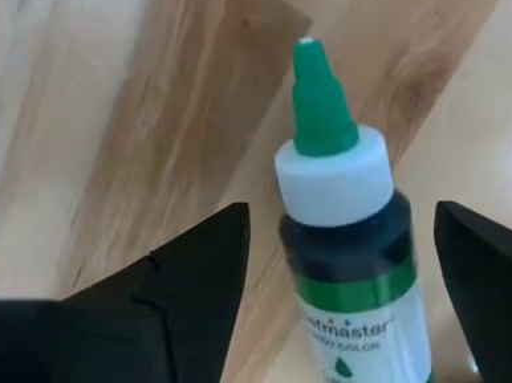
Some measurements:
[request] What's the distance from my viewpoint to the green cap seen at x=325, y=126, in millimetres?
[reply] Around 97 mm.
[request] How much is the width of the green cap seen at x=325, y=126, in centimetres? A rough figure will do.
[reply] Around 1 cm.
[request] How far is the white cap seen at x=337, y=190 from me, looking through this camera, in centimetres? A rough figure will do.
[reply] Around 10 cm.
